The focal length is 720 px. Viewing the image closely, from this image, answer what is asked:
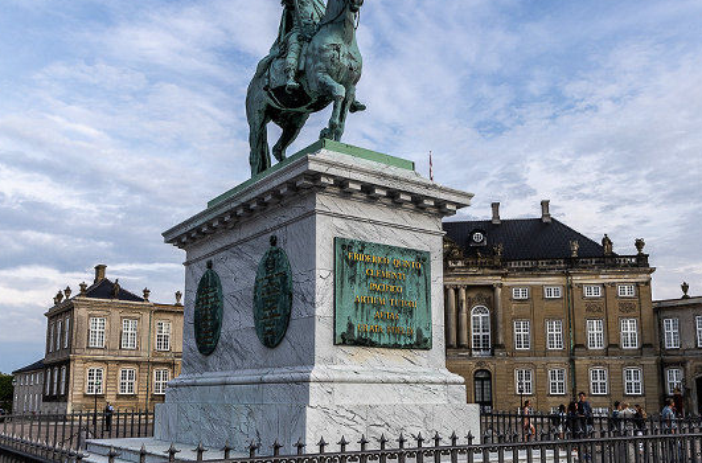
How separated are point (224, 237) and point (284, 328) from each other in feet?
7.65

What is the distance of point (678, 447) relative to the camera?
758 cm

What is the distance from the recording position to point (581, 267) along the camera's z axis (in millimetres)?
55275

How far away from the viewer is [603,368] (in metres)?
55.0

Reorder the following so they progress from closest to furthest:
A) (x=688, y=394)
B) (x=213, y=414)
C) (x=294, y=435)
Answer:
1. (x=294, y=435)
2. (x=213, y=414)
3. (x=688, y=394)

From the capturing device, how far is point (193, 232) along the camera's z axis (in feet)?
34.7

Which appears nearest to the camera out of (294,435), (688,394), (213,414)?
(294,435)

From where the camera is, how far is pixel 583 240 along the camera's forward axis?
5845 centimetres

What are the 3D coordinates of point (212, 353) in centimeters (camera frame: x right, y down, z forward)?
(-188, 166, 984)

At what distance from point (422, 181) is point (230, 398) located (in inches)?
138

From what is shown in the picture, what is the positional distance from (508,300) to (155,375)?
94.6ft

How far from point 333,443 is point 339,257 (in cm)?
198

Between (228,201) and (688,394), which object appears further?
(688,394)

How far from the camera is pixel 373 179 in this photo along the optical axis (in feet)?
27.0

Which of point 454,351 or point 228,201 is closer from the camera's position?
point 228,201

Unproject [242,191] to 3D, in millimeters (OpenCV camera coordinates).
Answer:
(-1362, -507, 9078)

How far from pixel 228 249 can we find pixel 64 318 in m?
53.4

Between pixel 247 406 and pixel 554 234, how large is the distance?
54.8m

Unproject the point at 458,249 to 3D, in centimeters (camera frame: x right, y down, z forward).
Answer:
(859, 143, 5788)

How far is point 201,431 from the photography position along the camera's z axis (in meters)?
9.13

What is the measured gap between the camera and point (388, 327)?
8.23 metres

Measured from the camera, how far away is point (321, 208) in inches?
314

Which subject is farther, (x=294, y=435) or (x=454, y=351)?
(x=454, y=351)
